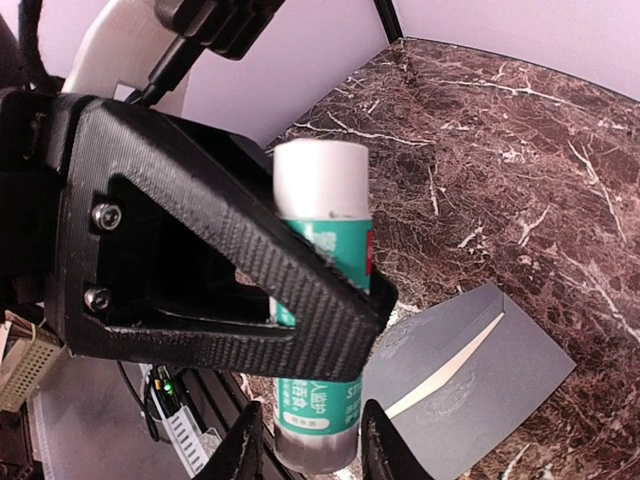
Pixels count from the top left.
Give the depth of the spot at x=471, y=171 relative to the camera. Approximately 41.6 cm
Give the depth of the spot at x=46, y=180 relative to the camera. Approximately 6.5 cm
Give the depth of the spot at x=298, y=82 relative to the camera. Approximately 63.9 cm
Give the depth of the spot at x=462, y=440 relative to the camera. Approximately 25.7 cm
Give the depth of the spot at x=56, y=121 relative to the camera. Approximately 6.3 cm
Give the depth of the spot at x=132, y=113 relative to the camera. Approximately 6.6 cm
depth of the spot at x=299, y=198 Approximately 6.9 cm
